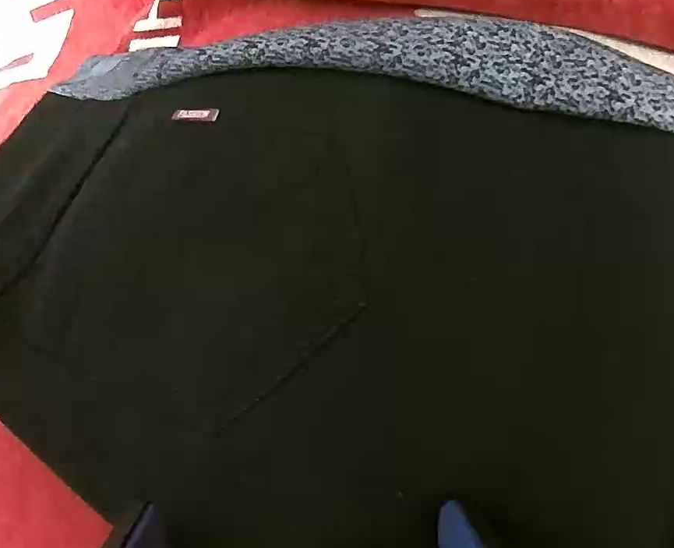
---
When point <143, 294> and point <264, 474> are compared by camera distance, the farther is point <143, 294>.
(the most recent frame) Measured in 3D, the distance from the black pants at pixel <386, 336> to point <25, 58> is 42.9 centimetres.
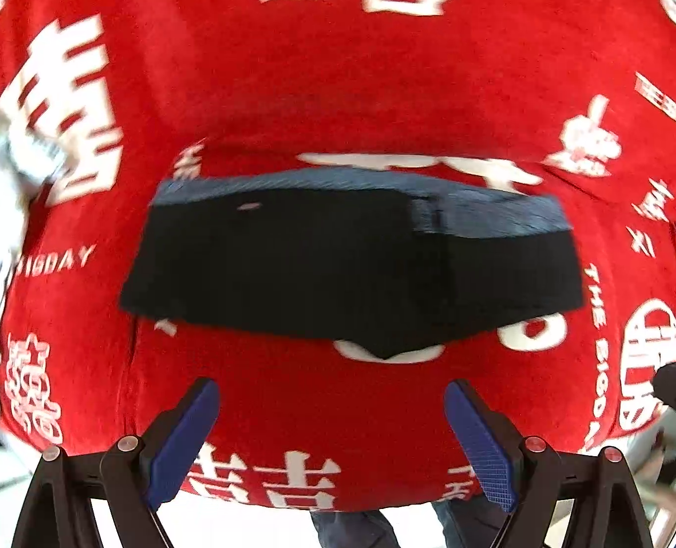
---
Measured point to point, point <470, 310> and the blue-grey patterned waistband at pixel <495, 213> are 12.6 centimetres apart.
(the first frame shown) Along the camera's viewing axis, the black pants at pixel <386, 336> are 12.1 centimetres out.
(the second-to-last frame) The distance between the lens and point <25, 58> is 34.1 centimetres.
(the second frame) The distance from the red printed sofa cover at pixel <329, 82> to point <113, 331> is 40.6 centimetres.
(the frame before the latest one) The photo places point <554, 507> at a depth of 9.6 centimetres.
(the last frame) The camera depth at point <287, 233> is 32.6 centimetres.
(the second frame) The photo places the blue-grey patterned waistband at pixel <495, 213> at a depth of 33.0 centimetres.
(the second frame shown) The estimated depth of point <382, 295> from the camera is 32.1 centimetres.
